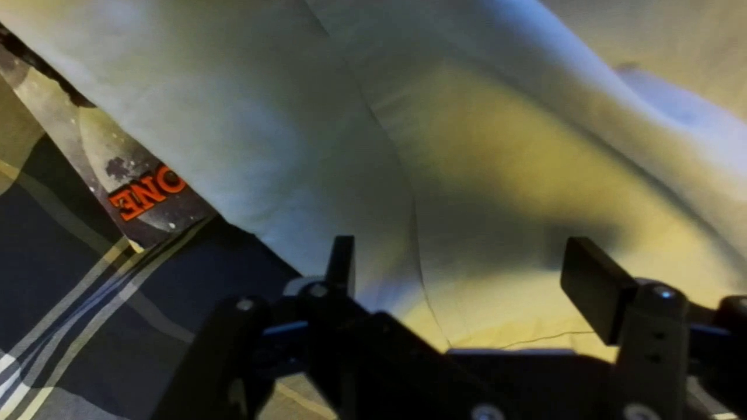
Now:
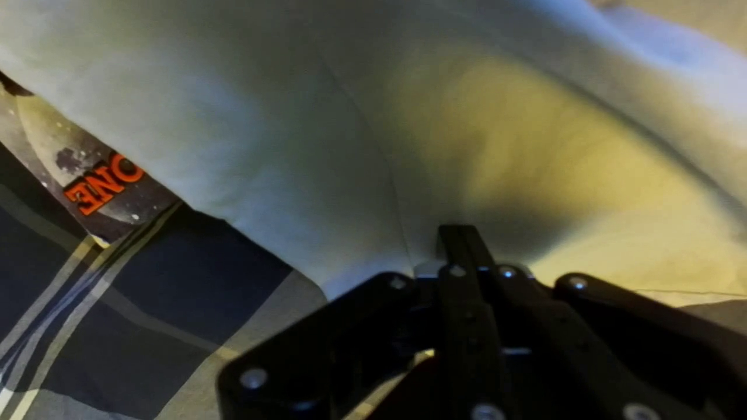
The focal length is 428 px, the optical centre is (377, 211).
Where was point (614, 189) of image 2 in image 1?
[620, 231]
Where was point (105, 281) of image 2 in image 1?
[133, 285]
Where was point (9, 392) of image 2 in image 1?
[26, 387]
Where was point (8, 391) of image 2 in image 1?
[25, 386]
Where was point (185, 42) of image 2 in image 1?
[240, 71]
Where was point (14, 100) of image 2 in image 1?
[77, 110]
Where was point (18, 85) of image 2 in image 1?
[83, 97]
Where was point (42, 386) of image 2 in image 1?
[57, 384]
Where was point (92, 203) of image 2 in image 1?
[133, 209]
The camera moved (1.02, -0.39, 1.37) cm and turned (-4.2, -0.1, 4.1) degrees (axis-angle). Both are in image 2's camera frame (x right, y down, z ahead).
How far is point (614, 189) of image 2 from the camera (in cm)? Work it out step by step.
Same point in image 1: (620, 231)
Lens distortion: small
With the camera's turn undone = (620, 231) rotated by (4.2, 0.1, -4.1) degrees = (621, 182)
Disparity in x = 621 - 614 = 7 px, too small to triangulate
Depth by eye: about 15.9 cm
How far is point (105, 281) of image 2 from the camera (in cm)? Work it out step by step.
Same point in image 1: (133, 285)
Lens distortion: small
With the camera's turn undone = (133, 285) rotated by (4.2, 0.1, -4.1) degrees = (141, 270)
Disparity in x = 141 - 105 = 36 px
Pixels from centre = 141 - 377 = -236 px
Depth = (focal length * move right - pixels from centre * move ahead) / disparity = (428 * 1.02 - (-236) * 1.37) / 36 = (436.56 - (-323.32)) / 36 = 759.88 / 36 = 21.1 cm
